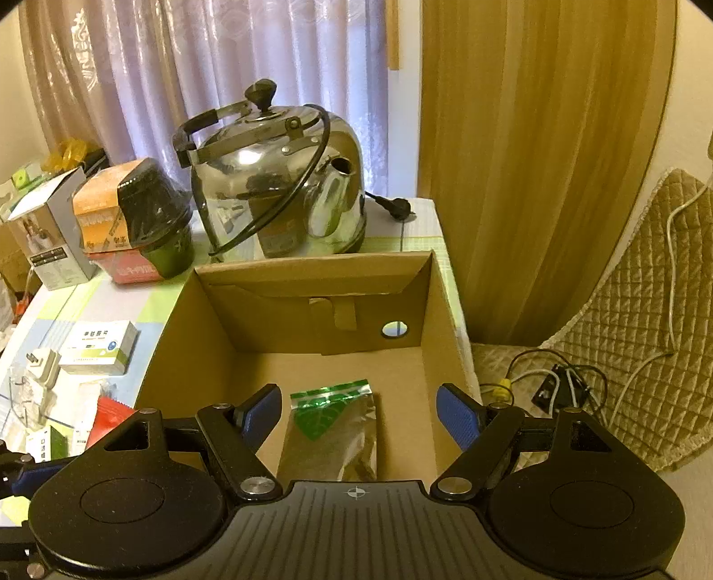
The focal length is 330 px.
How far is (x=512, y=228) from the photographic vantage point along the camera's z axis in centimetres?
60.9

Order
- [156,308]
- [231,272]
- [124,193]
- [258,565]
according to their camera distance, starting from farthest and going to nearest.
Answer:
[156,308] → [124,193] → [231,272] → [258,565]

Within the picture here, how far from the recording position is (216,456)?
2.48 inches

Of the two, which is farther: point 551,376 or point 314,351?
point 551,376

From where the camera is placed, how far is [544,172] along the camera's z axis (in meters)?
0.519

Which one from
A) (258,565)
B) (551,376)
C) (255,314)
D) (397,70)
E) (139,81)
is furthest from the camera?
(139,81)

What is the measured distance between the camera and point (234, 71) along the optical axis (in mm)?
1087

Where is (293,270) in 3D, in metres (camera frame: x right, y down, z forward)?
(-0.051, -0.016, 0.273)

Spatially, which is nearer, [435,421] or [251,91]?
[435,421]

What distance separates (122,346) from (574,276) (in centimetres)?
89.6

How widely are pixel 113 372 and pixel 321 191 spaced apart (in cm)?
33.8

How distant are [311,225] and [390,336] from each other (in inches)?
5.75

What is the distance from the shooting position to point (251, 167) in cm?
32.9

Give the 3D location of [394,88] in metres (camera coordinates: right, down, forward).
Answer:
(0.110, -0.587, 0.850)

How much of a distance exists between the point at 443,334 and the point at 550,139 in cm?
46.3

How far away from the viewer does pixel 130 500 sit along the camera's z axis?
0.134 feet

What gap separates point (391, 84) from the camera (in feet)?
3.042

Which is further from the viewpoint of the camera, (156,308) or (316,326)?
(156,308)

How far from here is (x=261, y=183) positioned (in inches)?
13.44

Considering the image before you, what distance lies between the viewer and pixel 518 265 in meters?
0.674

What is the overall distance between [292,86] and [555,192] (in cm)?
106.9

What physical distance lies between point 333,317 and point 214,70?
1310 mm

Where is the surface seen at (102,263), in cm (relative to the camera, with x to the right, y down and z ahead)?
(-38.0, -4.6, 39.9)
